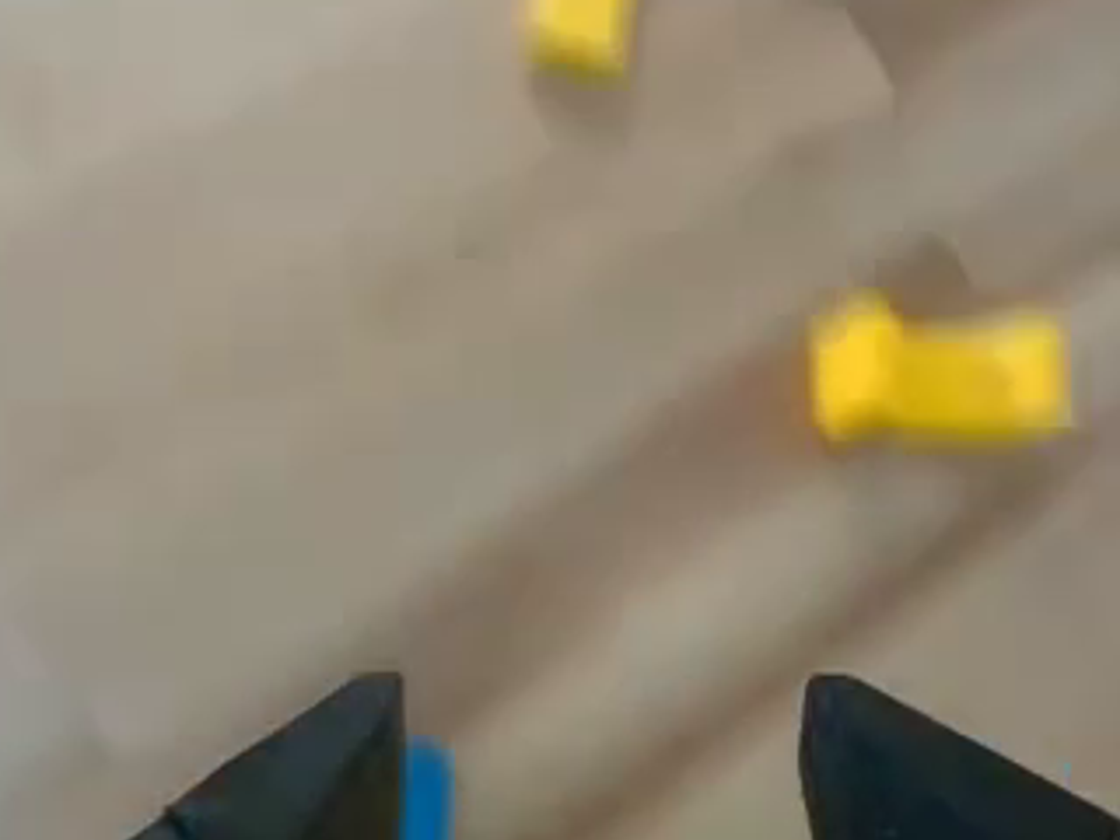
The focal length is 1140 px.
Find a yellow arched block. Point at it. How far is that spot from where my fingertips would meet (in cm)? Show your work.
Where the fingertips would meet: at (623, 734), depth ≈ 11.0 cm
Yellow arched block: at (957, 383), depth ≈ 31.8 cm
Ahead = object depth - fingertip depth = 31.8 - 11.0 = 20.8 cm
Right of the fingertips ≈ 11.3 cm
Down from the fingertips ≈ -6.2 cm
Straight-line distance = √(ahead² + right² + down²) = √(20.8² + 11.3² + (-6.2)²) = 24.5 cm
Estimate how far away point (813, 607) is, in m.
0.32
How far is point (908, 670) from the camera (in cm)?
32.2
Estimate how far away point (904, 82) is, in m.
0.35
